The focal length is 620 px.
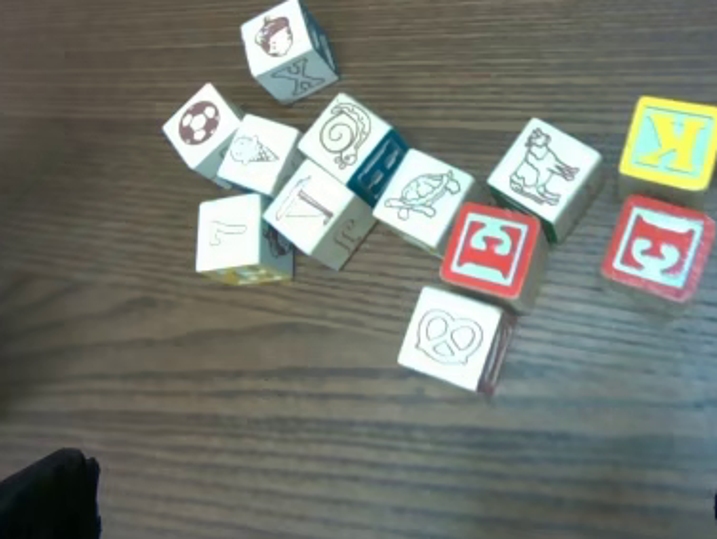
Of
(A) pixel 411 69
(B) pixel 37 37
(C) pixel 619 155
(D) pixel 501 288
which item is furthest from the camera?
(B) pixel 37 37

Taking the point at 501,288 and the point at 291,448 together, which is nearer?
the point at 501,288

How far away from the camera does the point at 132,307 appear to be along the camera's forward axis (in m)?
0.31

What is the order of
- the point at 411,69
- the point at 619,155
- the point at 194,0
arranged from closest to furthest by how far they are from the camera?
1. the point at 619,155
2. the point at 411,69
3. the point at 194,0

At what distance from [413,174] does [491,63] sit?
0.07m

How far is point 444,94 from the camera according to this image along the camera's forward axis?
0.27 meters

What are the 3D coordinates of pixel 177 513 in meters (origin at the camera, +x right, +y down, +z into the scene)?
(-0.076, 0.104, 0.273)

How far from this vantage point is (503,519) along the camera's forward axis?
8.60 inches

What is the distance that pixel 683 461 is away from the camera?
19.9 cm

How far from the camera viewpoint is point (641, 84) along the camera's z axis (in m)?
0.23

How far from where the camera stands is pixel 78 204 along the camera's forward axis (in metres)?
0.34

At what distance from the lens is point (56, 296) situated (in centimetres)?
33.1

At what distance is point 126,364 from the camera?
303mm

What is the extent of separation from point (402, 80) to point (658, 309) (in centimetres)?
15.1

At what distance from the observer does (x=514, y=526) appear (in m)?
0.22

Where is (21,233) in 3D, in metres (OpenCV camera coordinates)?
(-0.180, -0.020, 0.353)

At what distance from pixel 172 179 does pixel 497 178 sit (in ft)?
0.58

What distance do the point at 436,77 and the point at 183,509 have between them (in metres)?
0.22

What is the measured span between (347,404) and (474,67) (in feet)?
0.51

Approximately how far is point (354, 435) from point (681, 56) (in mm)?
199

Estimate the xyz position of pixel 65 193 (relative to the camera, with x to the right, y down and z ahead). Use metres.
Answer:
(-0.155, -0.041, 0.348)

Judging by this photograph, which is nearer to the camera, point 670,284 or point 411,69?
point 670,284
